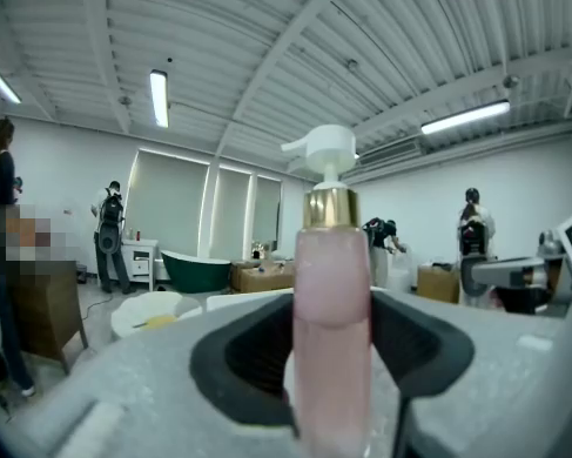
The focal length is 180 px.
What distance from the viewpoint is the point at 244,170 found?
3944 millimetres

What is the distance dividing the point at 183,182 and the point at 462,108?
4880 millimetres

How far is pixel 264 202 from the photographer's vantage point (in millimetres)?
4237

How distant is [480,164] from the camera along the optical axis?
170.1 centimetres

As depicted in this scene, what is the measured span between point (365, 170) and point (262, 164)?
2312 mm

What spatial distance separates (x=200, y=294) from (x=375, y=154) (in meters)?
3.949

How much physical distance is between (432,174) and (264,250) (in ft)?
12.957

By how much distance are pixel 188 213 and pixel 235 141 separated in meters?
1.674

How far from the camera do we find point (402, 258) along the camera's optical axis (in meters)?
2.721

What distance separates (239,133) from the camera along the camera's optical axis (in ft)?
9.475

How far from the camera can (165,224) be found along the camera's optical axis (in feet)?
10.578

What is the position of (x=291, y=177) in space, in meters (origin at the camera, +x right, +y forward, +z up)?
(0.130, 4.510, 1.331)

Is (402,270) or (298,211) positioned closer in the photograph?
(402,270)

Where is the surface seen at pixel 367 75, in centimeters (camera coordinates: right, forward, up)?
(80.5, 134.6, 165.3)

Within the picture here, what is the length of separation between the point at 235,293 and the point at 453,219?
13.228ft

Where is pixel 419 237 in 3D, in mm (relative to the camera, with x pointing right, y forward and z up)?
(2483, 2746, -233)

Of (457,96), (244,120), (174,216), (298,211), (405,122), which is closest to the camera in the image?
(457,96)

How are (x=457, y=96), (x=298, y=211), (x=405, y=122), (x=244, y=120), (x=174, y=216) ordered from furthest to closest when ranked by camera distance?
(x=298, y=211)
(x=174, y=216)
(x=244, y=120)
(x=405, y=122)
(x=457, y=96)

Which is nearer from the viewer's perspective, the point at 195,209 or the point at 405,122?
the point at 405,122

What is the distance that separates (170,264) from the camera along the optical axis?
276.4 centimetres

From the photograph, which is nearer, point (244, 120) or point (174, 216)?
point (244, 120)

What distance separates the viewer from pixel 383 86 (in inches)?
56.03

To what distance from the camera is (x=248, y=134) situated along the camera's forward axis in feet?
9.556
